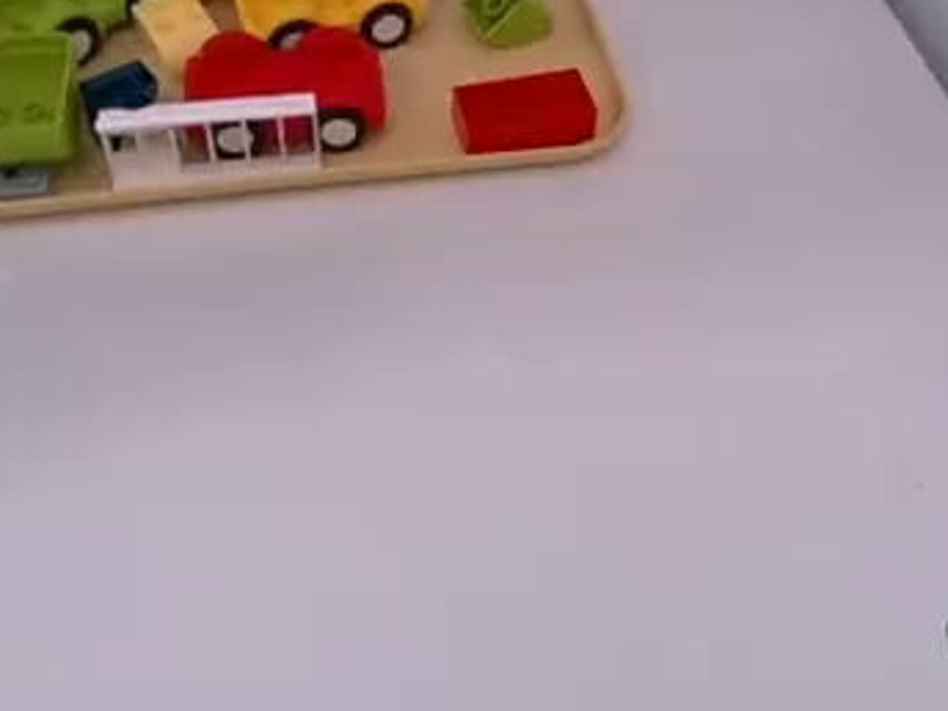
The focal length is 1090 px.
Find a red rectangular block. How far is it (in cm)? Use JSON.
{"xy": [544, 111], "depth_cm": 51.7}
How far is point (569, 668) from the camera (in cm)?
37.3
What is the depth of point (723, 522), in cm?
41.0
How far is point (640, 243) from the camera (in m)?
0.50
